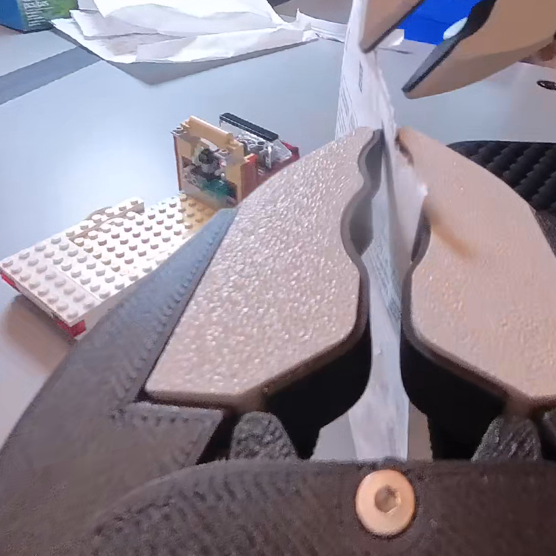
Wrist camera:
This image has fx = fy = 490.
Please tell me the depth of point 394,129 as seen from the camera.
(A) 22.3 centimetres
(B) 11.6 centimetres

(B)

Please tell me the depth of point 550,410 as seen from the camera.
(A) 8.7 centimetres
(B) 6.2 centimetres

(B)

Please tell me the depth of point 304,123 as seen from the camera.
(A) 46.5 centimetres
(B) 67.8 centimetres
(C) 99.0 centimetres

(A)

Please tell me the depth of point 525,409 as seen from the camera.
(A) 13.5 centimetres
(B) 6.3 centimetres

(B)

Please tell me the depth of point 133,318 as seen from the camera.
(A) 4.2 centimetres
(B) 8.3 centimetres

(B)

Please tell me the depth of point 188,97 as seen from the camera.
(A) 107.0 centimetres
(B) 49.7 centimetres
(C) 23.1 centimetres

(B)

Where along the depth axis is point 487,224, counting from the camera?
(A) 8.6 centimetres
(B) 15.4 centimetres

(A)

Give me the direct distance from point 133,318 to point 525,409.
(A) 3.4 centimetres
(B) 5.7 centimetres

(B)

